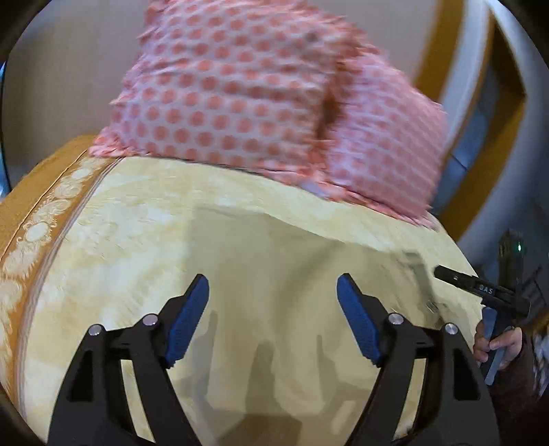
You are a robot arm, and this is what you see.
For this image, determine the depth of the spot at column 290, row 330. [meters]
I'd estimate 0.174 meters.
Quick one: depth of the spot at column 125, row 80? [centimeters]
Somewhere near 29.4 centimeters.
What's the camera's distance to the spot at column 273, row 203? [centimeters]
Maybe 33.2 centimeters.
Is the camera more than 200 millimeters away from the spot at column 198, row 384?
No
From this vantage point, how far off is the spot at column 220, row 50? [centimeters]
27.8 centimeters from the camera.
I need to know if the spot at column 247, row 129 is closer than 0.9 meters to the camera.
Yes
